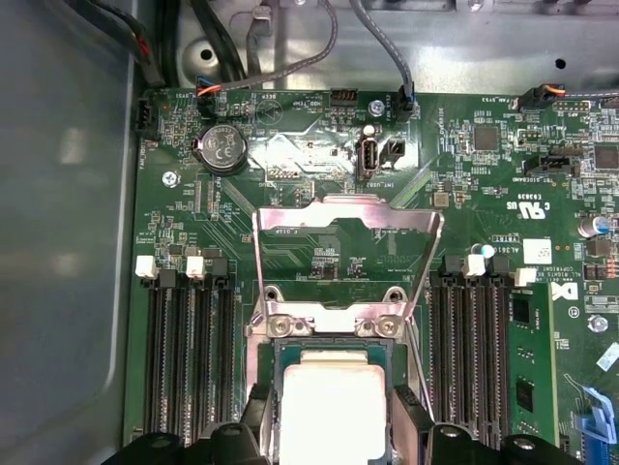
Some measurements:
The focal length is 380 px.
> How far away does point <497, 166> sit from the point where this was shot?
about 178 millimetres
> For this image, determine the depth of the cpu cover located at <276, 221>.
about 171 millimetres
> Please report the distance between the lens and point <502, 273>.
about 156 millimetres
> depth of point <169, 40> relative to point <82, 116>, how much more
about 59 millimetres
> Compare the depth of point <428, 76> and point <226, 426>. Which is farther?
point <428, 76>
